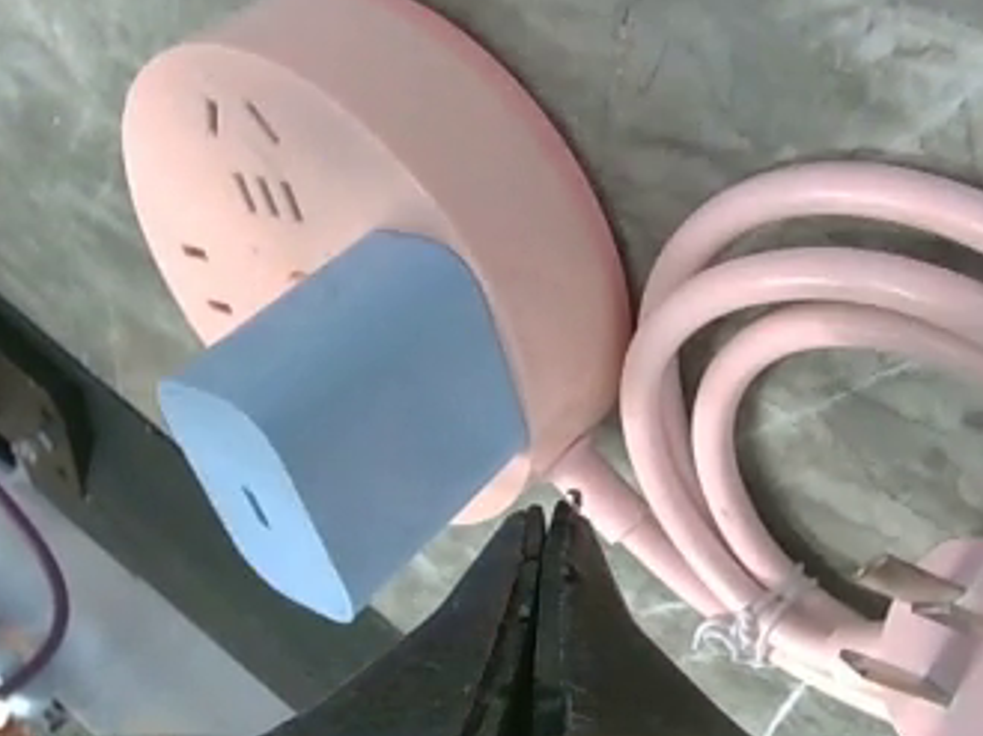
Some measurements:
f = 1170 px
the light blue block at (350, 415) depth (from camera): 0.160 m
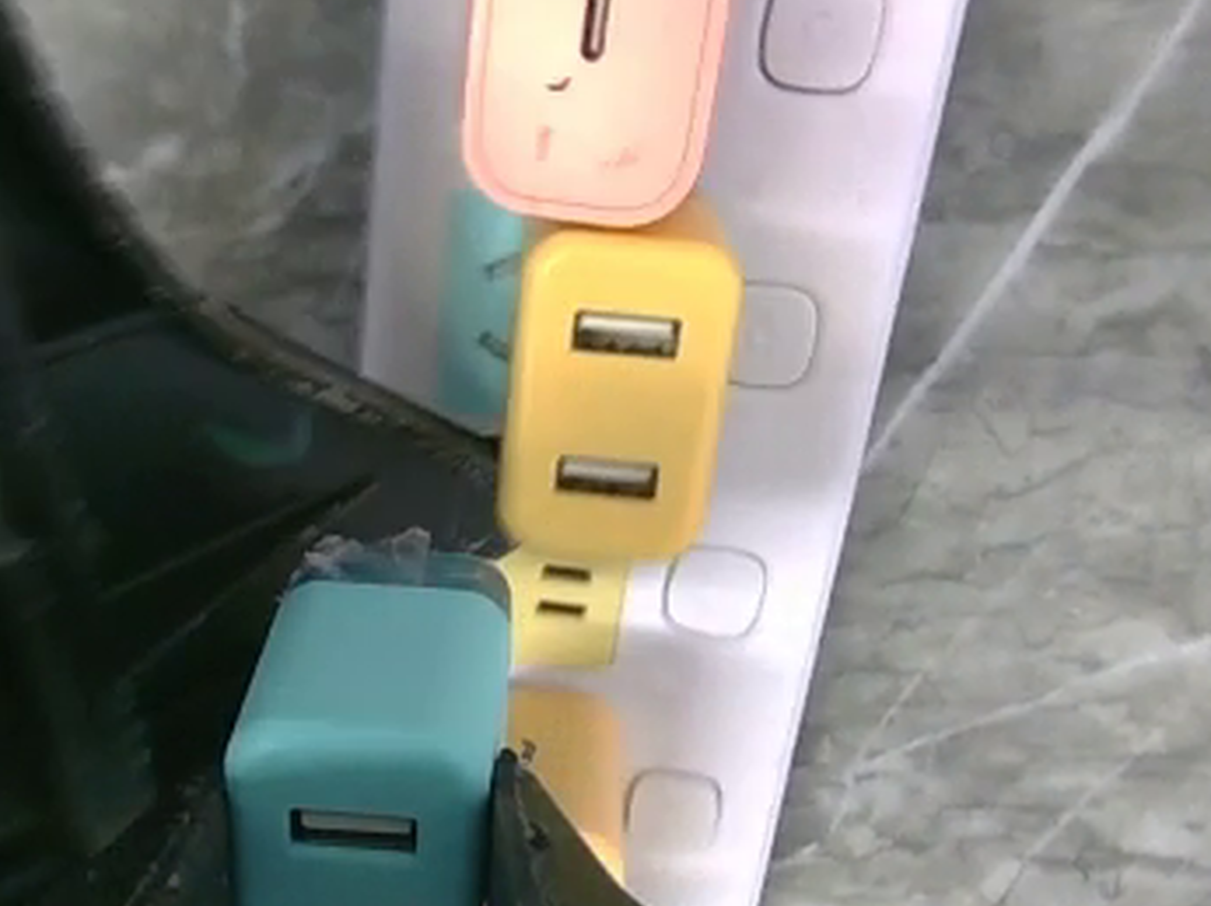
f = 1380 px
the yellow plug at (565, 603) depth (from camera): 0.225 m
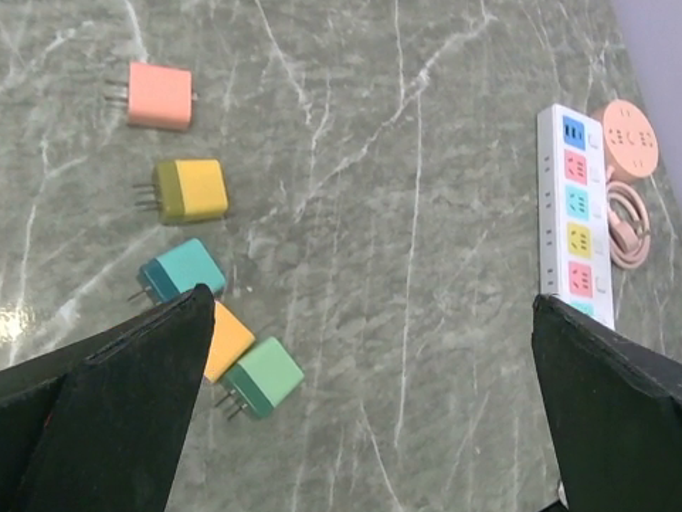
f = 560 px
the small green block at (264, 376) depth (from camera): 0.385 m
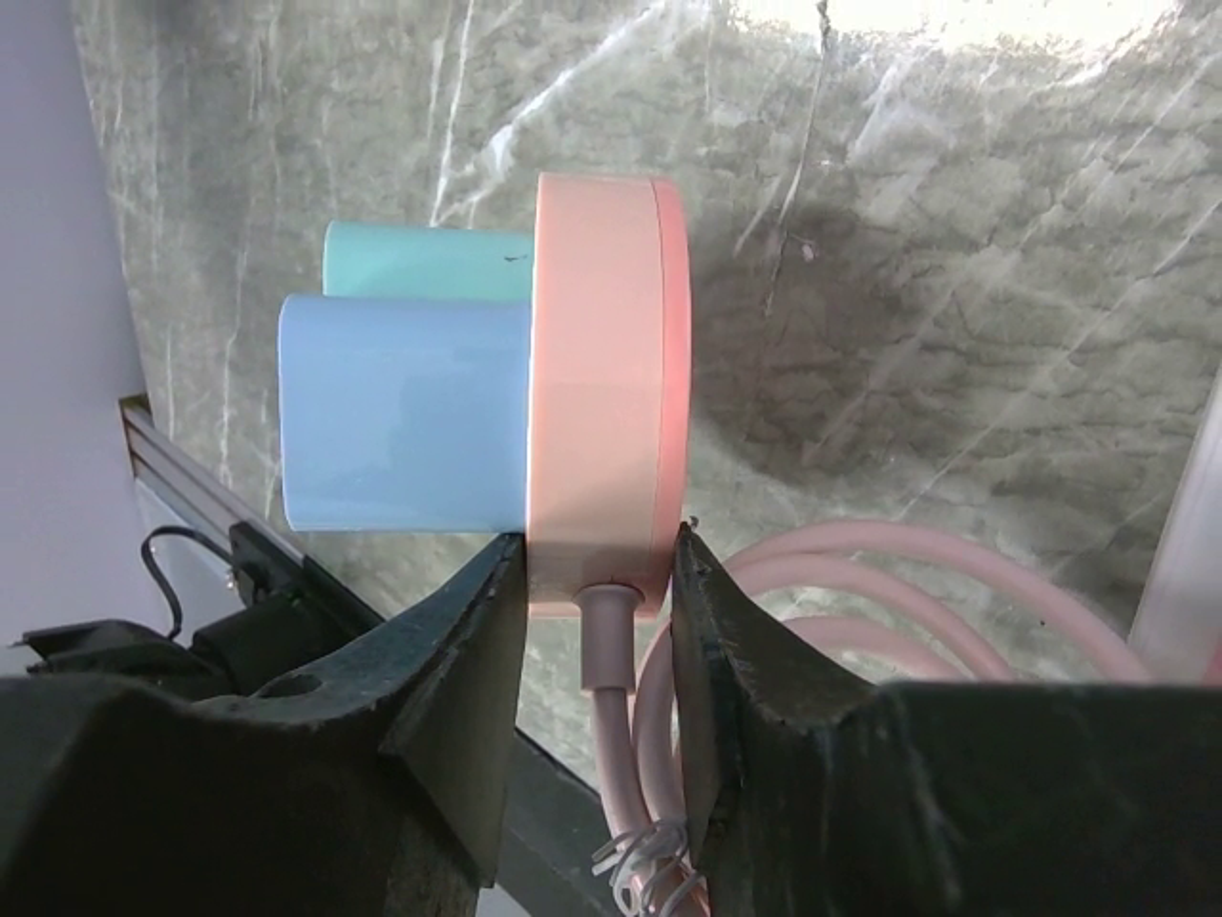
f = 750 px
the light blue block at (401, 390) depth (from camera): 0.126 m
